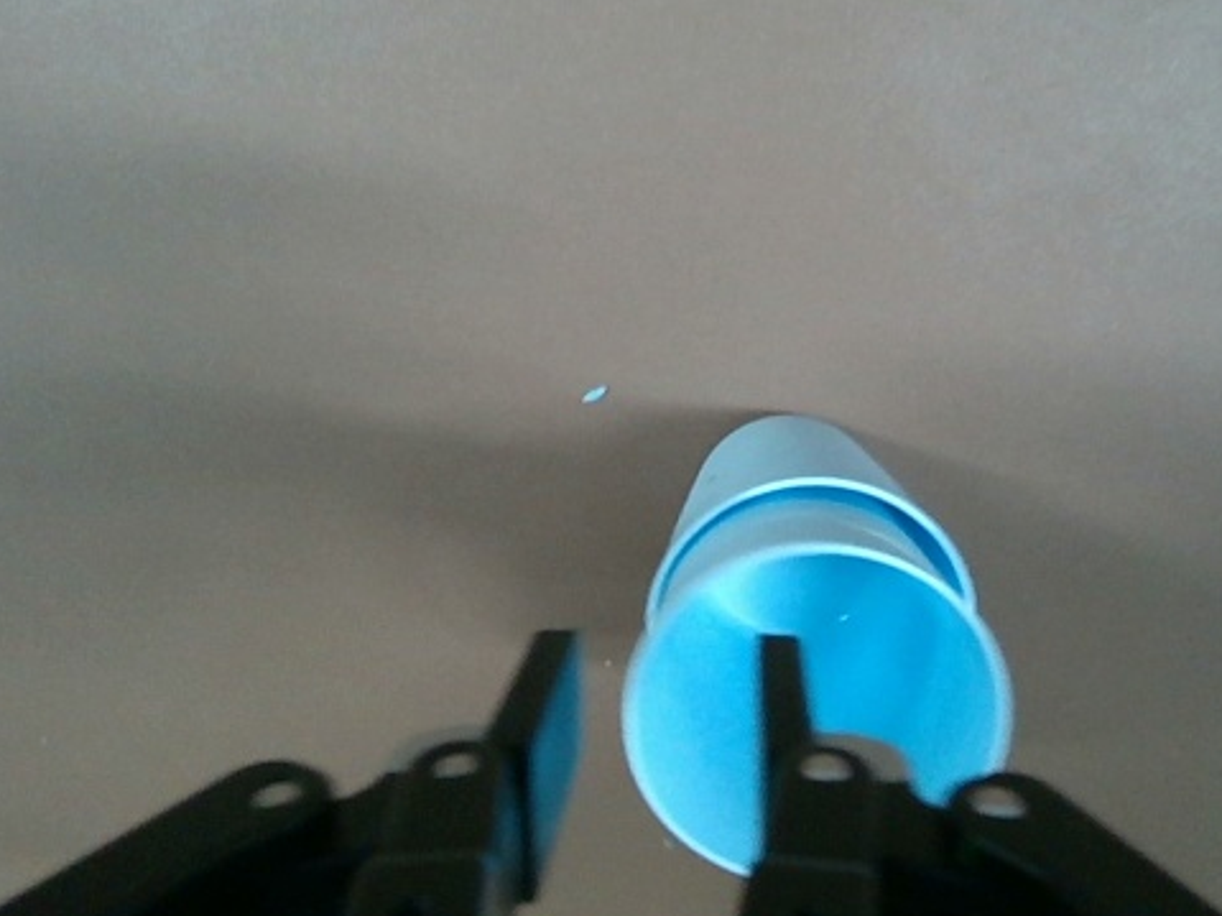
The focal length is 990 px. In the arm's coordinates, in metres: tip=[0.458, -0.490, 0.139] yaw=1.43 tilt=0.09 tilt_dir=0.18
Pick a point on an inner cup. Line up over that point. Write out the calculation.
Inner cup: pixel (912, 662)
Where the gripper would land: (671, 633)
Gap right in the picture ≈ 0.054 m
Gap up in the picture ≈ -0.021 m
Picture right, in the arm's axes = (cos(yaw), sin(yaw)) = (cos(1.43), sin(1.43)) = (0.140, 0.990)
Picture up, in the arm's axes = (-sin(yaw), cos(yaw)) = (-0.990, 0.140)
Move = gap right × picture right + gap up × picture up = 0.054 × (0.140, 0.990) + (-0.021) × (-0.990, 0.140) = (0.028, 0.051) m
Goal = tip + move = (0.458, -0.490) + (0.028, 0.051) = (0.486, -0.439) m
Length of the move = √(0.028² + 0.051²) = 0.058 m
Lined up before the move (within 0.02 m)? 0.058 ≥ 0.02, so no
